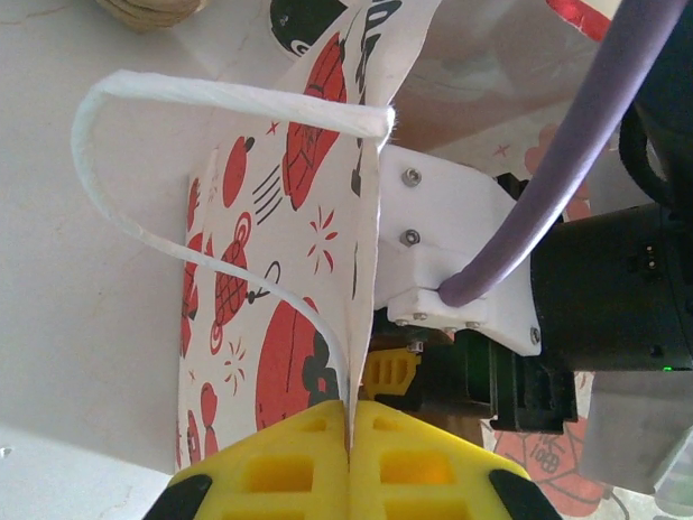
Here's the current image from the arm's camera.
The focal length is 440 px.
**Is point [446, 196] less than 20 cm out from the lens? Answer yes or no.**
yes

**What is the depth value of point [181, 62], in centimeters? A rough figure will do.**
32 cm

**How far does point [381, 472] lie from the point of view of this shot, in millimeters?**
67 mm

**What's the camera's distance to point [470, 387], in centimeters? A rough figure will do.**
15 cm

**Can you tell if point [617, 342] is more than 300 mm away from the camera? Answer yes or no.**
no

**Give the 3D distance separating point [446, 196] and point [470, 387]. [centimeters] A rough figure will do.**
7 cm

